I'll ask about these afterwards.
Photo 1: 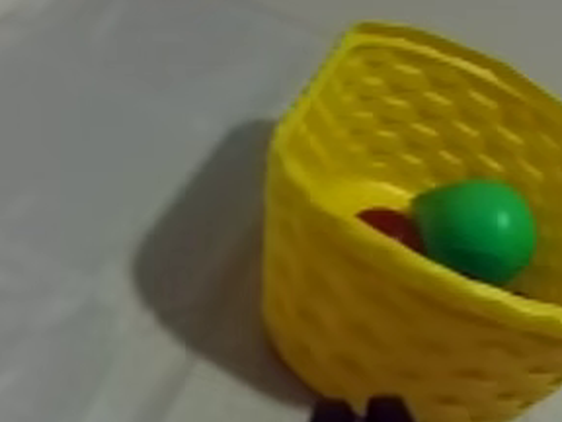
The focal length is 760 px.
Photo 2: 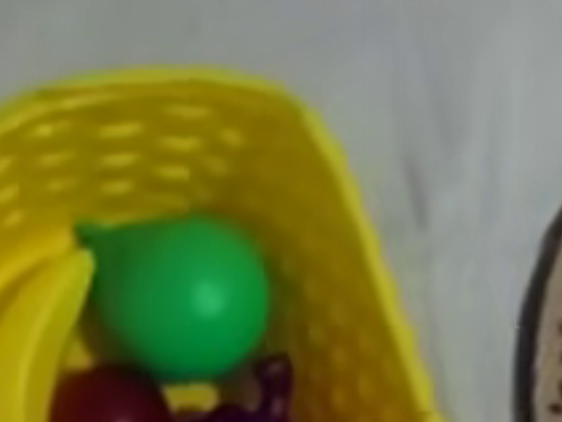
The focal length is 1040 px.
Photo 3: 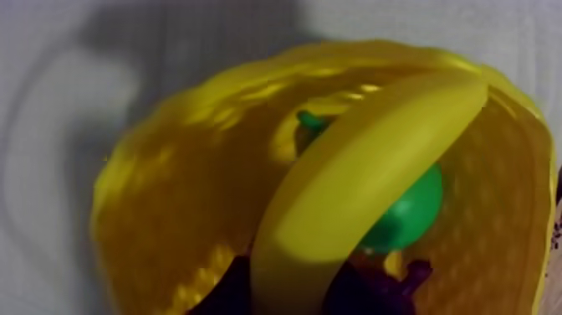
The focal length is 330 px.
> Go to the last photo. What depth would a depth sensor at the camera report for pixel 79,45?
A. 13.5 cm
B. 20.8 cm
B
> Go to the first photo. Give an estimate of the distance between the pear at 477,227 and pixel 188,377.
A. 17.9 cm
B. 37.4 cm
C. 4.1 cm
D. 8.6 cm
A
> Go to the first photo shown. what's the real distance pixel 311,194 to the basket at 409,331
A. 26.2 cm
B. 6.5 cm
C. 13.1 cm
B
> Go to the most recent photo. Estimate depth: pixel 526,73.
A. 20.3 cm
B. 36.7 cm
A
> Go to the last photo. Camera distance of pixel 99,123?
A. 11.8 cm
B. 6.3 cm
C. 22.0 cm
C
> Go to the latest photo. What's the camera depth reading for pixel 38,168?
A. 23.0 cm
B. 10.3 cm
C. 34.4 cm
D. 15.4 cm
A
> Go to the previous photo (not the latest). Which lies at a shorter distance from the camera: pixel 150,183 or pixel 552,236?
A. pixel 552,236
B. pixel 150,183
B
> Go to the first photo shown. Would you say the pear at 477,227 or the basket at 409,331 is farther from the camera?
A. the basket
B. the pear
B
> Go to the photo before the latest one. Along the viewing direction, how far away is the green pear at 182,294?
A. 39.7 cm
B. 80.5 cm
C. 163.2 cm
A
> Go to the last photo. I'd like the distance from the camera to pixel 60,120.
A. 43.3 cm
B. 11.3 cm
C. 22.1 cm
C
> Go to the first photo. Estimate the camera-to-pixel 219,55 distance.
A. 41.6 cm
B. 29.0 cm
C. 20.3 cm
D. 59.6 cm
D
